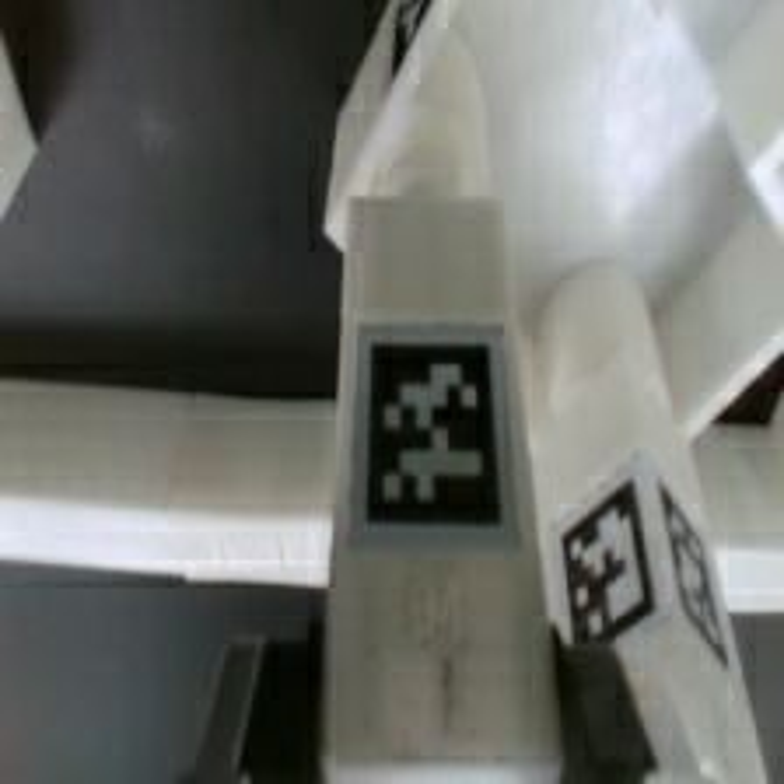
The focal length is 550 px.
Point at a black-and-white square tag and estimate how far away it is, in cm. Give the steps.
Location: (607, 554)
Opposite edges: (566, 569), (646, 557)
Apparent size = sqrt((646 - 566)^2 + (569 - 557)^2) = 81 px
Actual size ≈ 1.8 cm
Depth = focal length * actual size / apparent size = 550 * 1.8 / 81 = 12.2 cm
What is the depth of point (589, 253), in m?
0.164
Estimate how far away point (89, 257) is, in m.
0.178
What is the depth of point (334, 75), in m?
0.149
